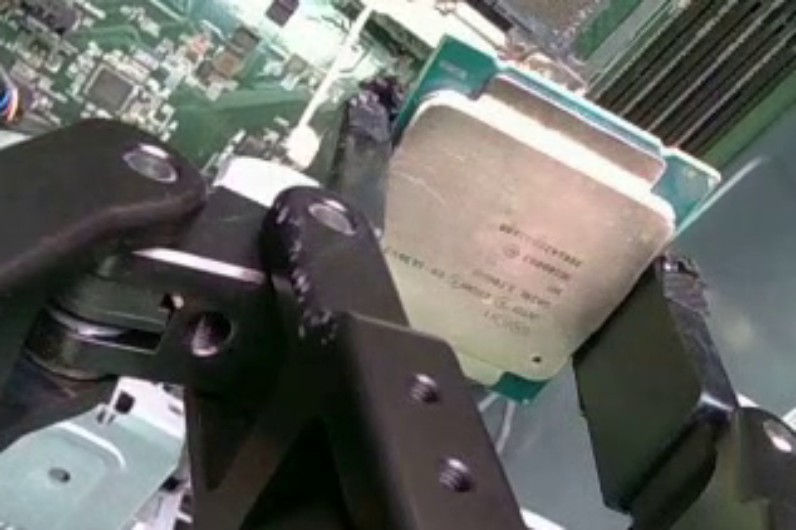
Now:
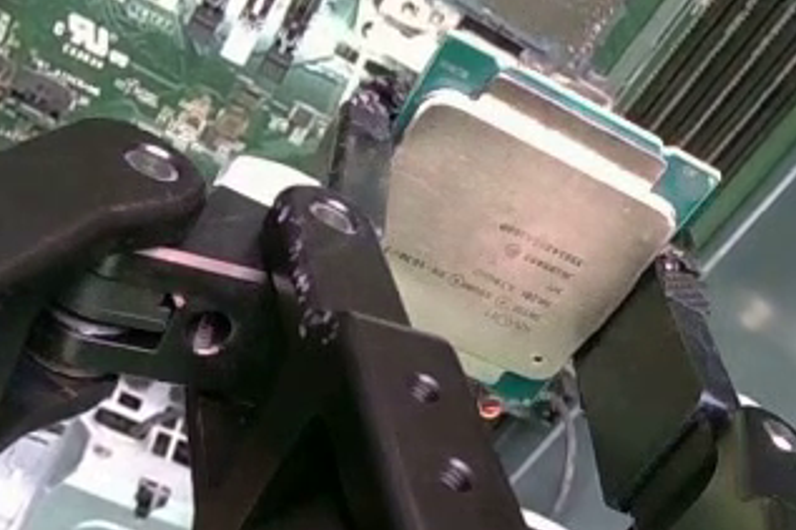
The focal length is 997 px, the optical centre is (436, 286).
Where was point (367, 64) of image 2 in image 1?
[367, 23]
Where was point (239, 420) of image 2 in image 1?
on the gripper
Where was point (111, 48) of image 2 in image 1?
out of view
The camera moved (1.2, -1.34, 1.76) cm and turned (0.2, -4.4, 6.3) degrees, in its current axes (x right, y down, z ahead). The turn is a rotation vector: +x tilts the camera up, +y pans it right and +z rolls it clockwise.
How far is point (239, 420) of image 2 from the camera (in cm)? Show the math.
In image 1: it moves with the camera, so can't triangulate
Depth ≈ 11.1 cm
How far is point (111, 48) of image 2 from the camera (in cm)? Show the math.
In image 1: out of view, so can't triangulate
Depth ≈ 26.9 cm
